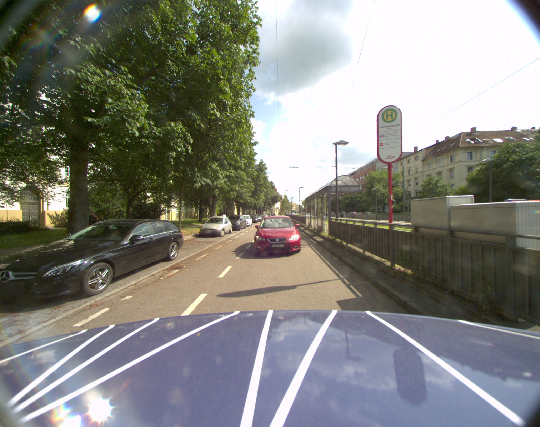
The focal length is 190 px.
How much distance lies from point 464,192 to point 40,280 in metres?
39.2

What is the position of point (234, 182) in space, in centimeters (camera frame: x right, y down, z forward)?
(-449, -405, 2353)

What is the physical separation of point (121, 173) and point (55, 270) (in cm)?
1193

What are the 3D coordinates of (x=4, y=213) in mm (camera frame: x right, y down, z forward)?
(-25550, -236, 18191)

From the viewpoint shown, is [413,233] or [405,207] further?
[405,207]

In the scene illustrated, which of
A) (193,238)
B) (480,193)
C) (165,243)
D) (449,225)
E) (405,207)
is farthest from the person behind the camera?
(405,207)

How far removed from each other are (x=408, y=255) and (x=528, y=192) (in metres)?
28.8

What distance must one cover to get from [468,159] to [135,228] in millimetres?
60104

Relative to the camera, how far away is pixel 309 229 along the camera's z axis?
14.9 metres

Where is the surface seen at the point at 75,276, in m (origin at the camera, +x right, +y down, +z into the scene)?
(-3.51, 1.09, 3.39)

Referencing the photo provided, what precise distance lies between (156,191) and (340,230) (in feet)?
61.0

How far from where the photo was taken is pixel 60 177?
17.0 m

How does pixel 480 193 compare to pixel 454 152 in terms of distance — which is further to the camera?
pixel 454 152

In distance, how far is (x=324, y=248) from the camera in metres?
8.03

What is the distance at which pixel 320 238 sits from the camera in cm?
1086

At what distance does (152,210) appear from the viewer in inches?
1125

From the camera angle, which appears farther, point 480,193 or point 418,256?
point 480,193

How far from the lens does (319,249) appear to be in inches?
329

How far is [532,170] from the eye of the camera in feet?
61.0

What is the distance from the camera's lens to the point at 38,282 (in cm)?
322

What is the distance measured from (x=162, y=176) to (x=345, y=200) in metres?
69.8

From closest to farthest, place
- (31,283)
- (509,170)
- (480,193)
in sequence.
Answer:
(31,283), (509,170), (480,193)

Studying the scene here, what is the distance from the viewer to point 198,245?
10.4m
